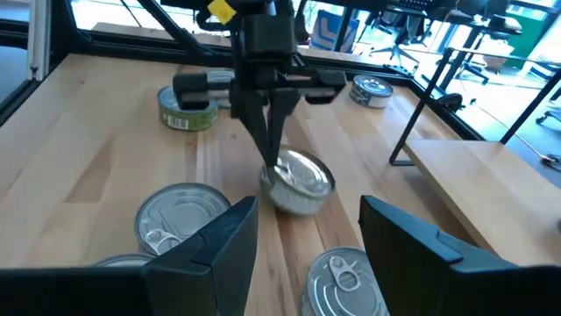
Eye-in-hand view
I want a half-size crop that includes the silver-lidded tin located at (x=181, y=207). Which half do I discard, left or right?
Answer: Right
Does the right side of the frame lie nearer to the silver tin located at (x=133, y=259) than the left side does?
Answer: No
